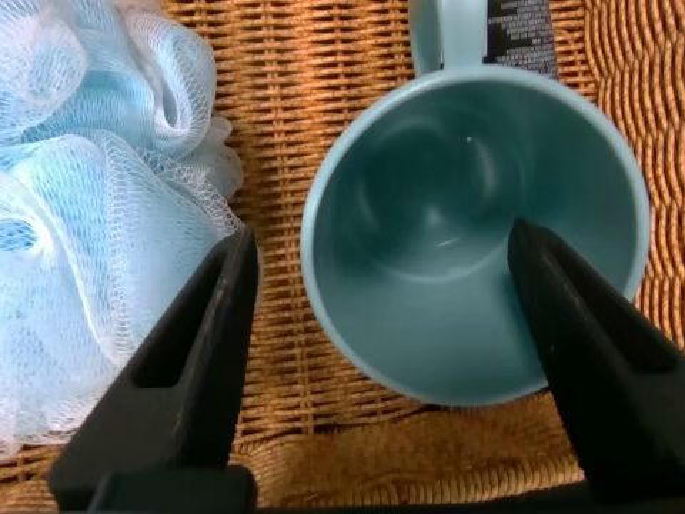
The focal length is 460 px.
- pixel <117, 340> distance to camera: 102 mm.
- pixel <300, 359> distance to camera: 194 mm.
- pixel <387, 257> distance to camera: 166 mm.
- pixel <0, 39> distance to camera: 95 mm.
